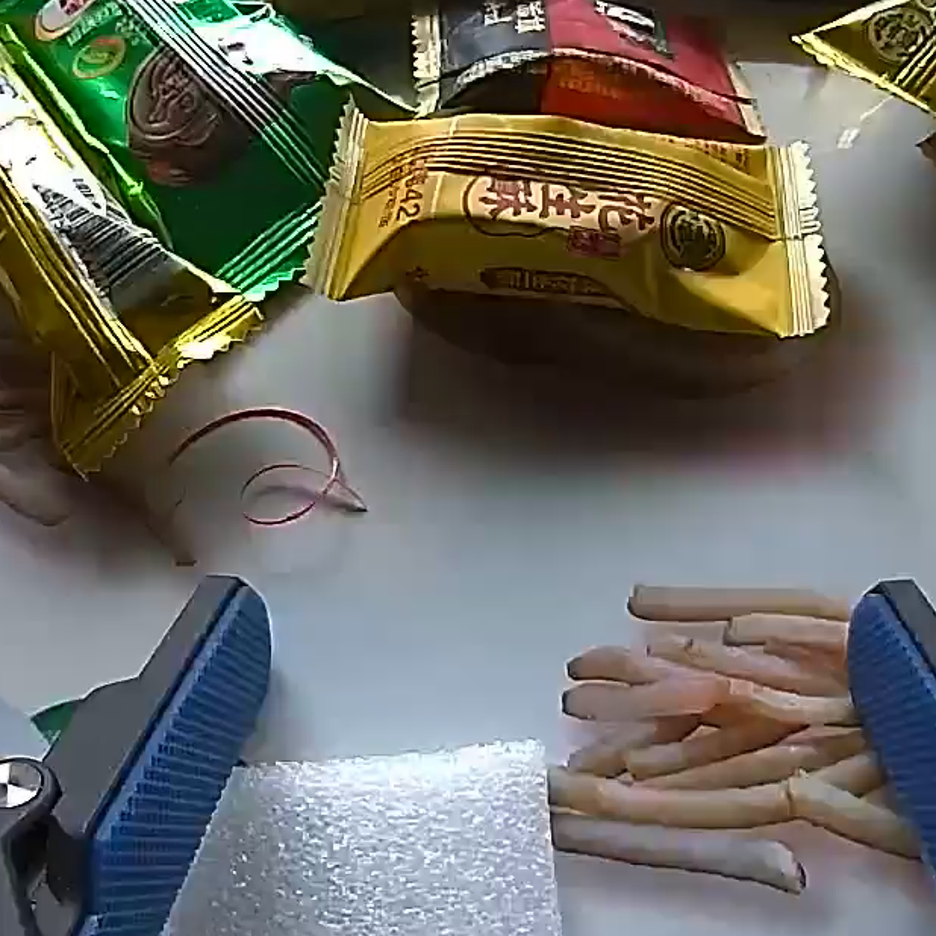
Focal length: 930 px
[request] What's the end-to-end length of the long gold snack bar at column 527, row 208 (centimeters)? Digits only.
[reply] 8.0
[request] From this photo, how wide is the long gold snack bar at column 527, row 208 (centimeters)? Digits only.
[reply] 2.9
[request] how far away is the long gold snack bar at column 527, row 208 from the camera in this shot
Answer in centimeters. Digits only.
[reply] 13.7
